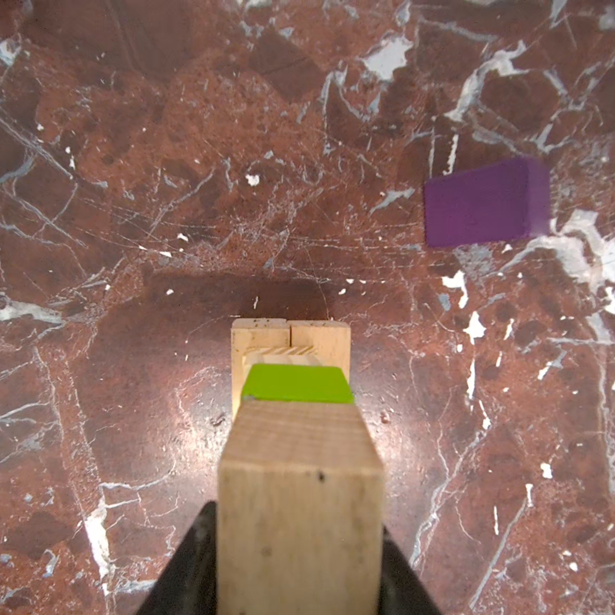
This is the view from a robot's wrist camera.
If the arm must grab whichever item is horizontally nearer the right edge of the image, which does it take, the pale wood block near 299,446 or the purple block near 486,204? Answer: The purple block
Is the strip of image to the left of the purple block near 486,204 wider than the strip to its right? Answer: Yes
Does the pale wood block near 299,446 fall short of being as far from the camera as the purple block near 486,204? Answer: Yes
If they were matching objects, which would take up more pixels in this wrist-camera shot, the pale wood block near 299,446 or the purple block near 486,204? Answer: The pale wood block
